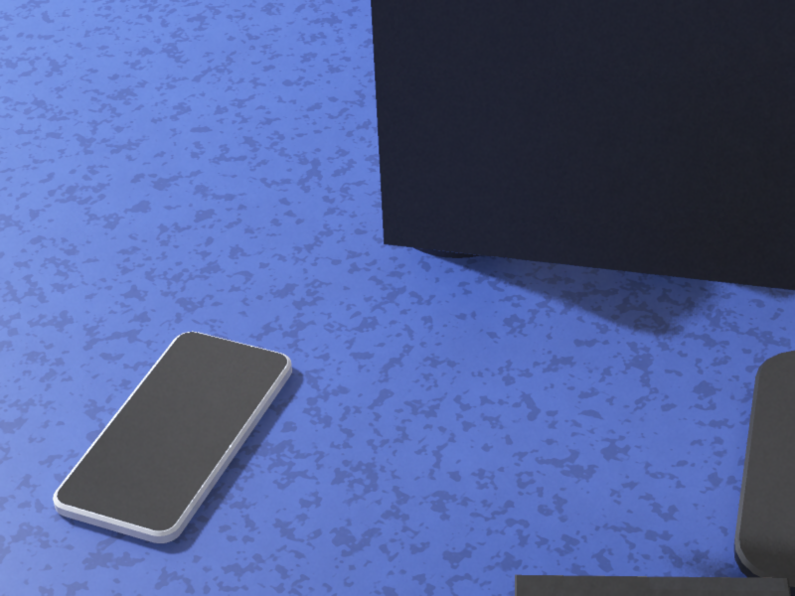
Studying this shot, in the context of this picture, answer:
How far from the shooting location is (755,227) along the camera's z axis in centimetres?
84.3

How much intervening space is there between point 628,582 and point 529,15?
245 millimetres

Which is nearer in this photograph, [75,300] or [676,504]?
[676,504]

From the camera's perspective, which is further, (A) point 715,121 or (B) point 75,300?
(B) point 75,300

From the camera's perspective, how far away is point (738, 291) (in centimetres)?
104.7

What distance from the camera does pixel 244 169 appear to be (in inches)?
45.63

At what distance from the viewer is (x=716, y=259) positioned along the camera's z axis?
859 mm

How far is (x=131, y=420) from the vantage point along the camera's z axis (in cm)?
97.0

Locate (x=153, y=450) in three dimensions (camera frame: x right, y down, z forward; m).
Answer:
(-0.124, 0.078, 0.952)

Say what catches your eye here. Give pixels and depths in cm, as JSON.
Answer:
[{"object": "phone", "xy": [173, 437], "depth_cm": 95.9}]

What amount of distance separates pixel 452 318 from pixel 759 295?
17.2cm

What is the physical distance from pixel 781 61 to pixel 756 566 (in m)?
0.241

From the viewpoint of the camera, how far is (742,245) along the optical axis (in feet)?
2.791

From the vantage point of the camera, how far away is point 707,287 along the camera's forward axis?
1.051m

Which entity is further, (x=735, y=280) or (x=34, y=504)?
(x=34, y=504)

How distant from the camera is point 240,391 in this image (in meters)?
0.985

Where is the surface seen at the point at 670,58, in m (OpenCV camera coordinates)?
(0.117, -0.103, 0.798)

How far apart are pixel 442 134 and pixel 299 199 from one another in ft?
0.961
